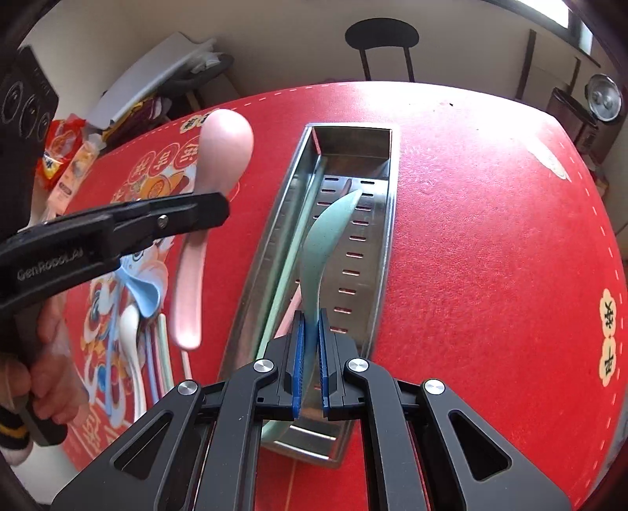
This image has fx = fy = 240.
[INFO] sensor-to-green spoon at (326, 236) distance: 11.6 centimetres.
[INFO] how much farther the blue spoon at (145, 291) is than the red printed tablecloth at (491, 236): 5.1 centimetres.
[INFO] the pink spoon at (224, 153) z distance from camera: 11.7 centimetres.
